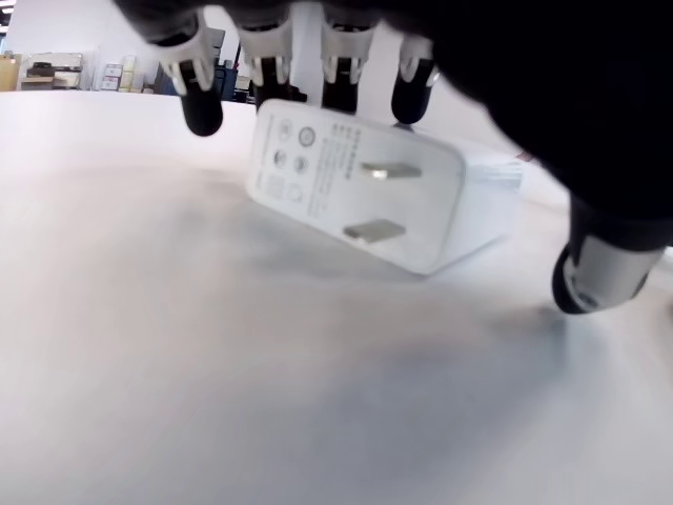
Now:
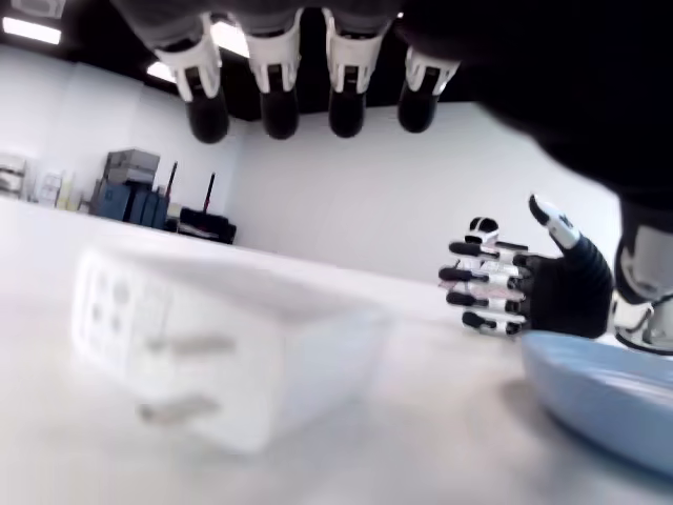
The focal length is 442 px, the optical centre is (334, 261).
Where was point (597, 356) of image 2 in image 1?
out of view
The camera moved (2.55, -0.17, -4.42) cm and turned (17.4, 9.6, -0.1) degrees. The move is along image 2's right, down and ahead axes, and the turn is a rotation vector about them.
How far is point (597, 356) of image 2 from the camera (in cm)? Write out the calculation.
Match in image 1: out of view, so can't triangulate
Depth: about 18.1 cm
